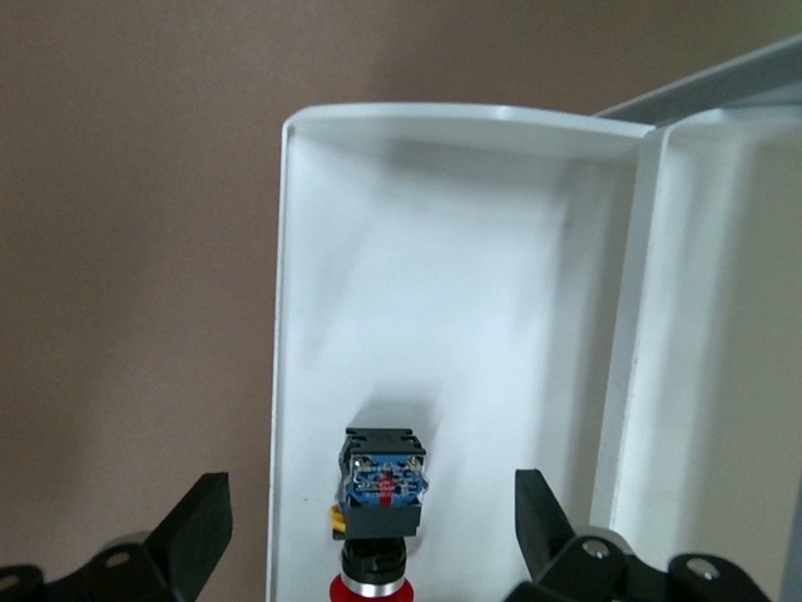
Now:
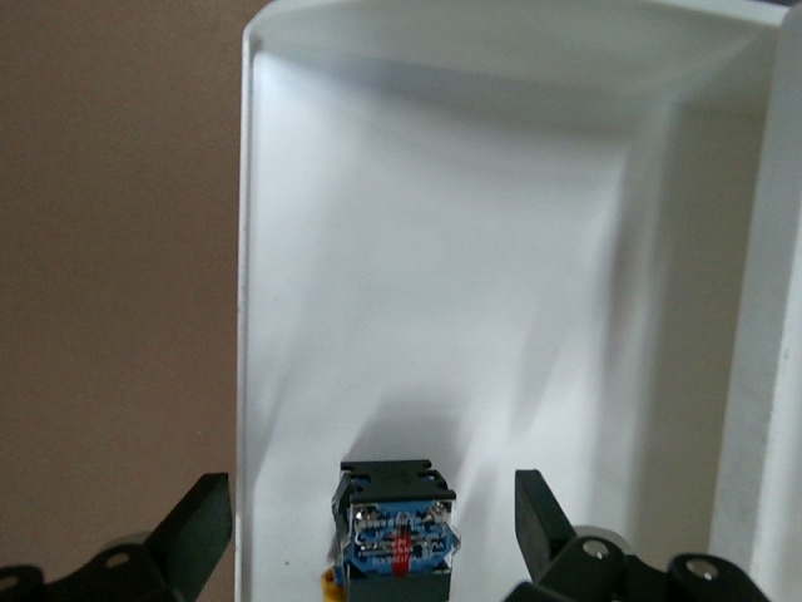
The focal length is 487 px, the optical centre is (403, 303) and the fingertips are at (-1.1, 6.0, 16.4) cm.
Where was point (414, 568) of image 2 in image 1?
[395, 502]
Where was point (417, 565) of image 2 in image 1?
[397, 499]
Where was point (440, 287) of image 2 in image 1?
[424, 304]
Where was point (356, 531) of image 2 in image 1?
[355, 474]
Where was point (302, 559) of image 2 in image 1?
[317, 497]
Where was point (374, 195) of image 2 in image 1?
[378, 237]
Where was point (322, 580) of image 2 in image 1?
[331, 511]
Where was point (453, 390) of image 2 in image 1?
[431, 379]
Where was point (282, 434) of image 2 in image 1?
[305, 406]
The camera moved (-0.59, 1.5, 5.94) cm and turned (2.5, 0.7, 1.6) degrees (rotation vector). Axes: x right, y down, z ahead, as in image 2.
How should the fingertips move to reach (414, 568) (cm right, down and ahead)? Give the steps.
Match in image 1: (395, 502)
Lens distortion: small
Corrected for the turn = (395, 502) rotated by (-2.5, -0.7, -1.6) degrees = (395, 528)
Parallax in y = 528 - 568 = -40 px
Pixels from centre = 528 - 303 = 225 px
Depth = (focal length * move down - pixels from centre * move ahead) / parallax = (487 * 1.5 - 225 * 5.94) / (-40) = (730.5 - 1336.5) / (-40) = -606 / (-40) = 15.2 cm
Right of the camera = (x - centre x) * depth / focal length = (414 - 403) * 15.2 / 487 = 0.3 cm
Down from the camera = (y - centre y) * depth / focal length = (568 - 303) * 15.2 / 487 = 8.3 cm
Offset = (right, down, depth) - fingertips = (0.3, 8.3, 15.2) - (-1.1, 6.0, 16.4) = (1.4, 2.3, -1.2) cm
Between the fingers? no
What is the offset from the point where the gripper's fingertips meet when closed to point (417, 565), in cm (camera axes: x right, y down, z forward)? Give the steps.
Match in image 1: (397, 499)
Lens distortion: small
Corrected for the turn = (397, 499) rotated by (-2.5, -0.7, -1.6) degrees = (397, 524)
Parallax in y = 524 - 565 = -41 px
Pixels from centre = 524 - 303 = 221 px
Depth = (focal length * move down - pixels from centre * move ahead) / parallax = (487 * 1.5 - 221 * 5.94) / (-41) = (730.5 - 1312.74) / (-41) = -582.24 / (-41) = 14.2 cm
Right of the camera = (x - centre x) * depth / focal length = (417 - 403) * 14.2 / 487 = 0.4 cm
Down from the camera = (y - centre y) * depth / focal length = (565 - 303) * 14.2 / 487 = 7.6 cm
Offset = (right, down, depth) - fingertips = (0.4, 7.6, 14.2) - (-1.1, 6.0, 16.4) = (1.5, 1.6, -2.2) cm
Between the fingers? maybe
